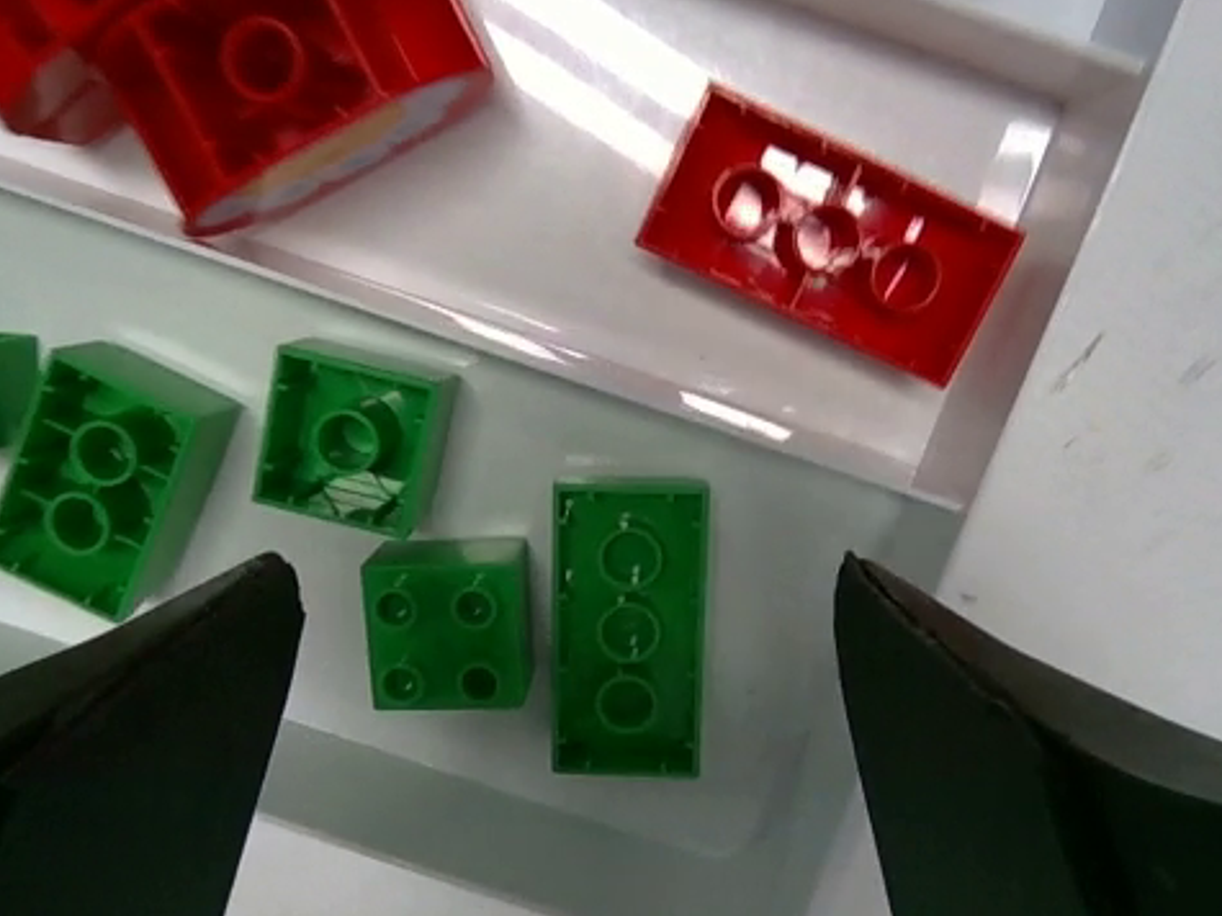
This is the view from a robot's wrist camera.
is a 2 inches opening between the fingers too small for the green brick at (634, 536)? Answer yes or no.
no
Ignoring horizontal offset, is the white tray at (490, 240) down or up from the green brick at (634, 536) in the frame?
up
